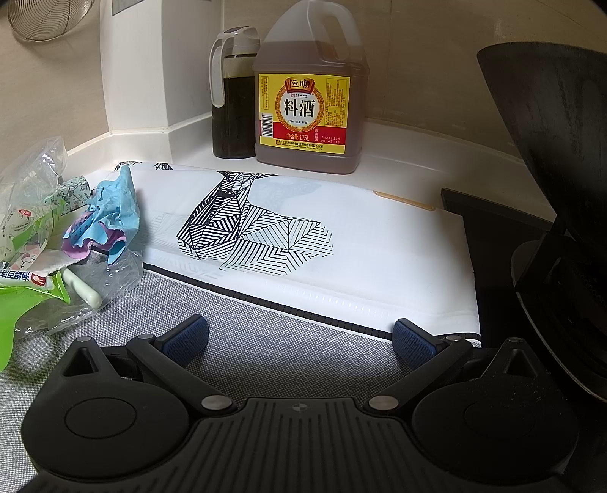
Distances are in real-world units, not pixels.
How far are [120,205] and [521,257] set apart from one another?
1.086 ft

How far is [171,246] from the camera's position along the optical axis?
0.20 meters

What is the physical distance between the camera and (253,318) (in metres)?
0.15

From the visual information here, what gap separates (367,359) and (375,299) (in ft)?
0.13

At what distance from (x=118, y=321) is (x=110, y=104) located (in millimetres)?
396

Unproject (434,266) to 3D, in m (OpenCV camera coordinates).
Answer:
(0.090, 0.009, 0.174)

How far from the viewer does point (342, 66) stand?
0.26m

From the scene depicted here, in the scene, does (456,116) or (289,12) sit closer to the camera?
(289,12)

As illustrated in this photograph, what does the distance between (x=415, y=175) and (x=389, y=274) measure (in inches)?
9.65

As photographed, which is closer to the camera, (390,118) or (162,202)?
(162,202)

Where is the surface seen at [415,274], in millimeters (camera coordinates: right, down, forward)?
(72, 14, 169)

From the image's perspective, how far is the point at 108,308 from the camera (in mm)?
150

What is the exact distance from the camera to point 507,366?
65 millimetres

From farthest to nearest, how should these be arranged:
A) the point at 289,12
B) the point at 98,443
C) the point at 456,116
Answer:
the point at 456,116, the point at 289,12, the point at 98,443

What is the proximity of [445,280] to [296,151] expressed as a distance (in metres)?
0.24

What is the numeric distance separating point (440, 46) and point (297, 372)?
0.43 m

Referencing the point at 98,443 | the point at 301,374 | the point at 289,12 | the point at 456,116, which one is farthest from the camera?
the point at 456,116

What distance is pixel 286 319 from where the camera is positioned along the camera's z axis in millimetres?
149

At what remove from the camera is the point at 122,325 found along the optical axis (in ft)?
0.46

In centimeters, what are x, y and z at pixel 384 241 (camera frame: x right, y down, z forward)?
(5.9, -0.8, 19.3)

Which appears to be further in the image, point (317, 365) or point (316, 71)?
point (316, 71)

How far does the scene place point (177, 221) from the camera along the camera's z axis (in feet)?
0.74

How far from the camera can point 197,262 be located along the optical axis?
18.6 centimetres
